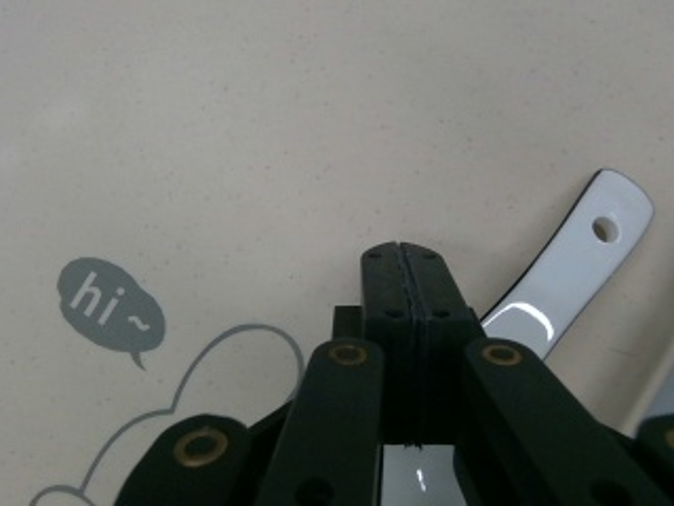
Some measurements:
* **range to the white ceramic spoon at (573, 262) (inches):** 4.3
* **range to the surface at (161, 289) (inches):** 4.6
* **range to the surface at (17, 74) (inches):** 5.2
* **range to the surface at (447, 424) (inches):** 2.9
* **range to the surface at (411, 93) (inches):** 4.8
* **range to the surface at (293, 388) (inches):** 4.3
